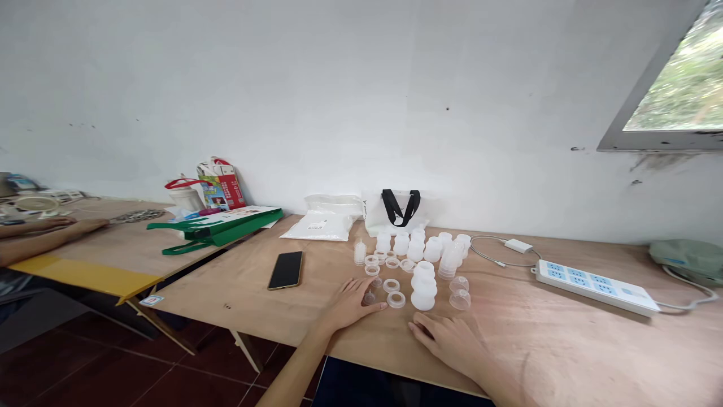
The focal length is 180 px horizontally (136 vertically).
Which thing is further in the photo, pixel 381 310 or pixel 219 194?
pixel 219 194

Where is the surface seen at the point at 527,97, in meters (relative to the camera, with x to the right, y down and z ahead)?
(0.478, -0.426, 0.536)

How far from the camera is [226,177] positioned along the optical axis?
0.862 metres

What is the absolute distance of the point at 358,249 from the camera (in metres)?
0.554

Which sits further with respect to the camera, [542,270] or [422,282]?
[542,270]

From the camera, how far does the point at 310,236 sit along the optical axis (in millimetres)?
697

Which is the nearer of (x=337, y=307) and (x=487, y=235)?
(x=337, y=307)

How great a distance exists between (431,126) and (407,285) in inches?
26.42

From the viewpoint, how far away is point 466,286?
462 millimetres

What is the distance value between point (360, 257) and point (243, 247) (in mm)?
458

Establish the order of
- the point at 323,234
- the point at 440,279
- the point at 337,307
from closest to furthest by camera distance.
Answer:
the point at 337,307
the point at 440,279
the point at 323,234

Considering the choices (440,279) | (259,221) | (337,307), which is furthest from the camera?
(259,221)

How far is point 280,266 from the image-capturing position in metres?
0.552

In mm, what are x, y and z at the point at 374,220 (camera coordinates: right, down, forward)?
(30, 79, 703)

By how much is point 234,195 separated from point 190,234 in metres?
0.283

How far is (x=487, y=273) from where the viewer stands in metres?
0.526

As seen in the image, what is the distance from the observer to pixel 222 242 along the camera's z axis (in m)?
0.675

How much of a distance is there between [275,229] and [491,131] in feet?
3.170

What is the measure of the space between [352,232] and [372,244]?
134 millimetres

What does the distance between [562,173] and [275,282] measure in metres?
1.029

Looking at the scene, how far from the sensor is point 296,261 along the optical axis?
1.877ft

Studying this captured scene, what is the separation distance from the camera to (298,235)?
706mm

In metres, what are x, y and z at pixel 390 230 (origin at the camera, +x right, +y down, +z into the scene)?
(0.095, 0.133, 0.725)
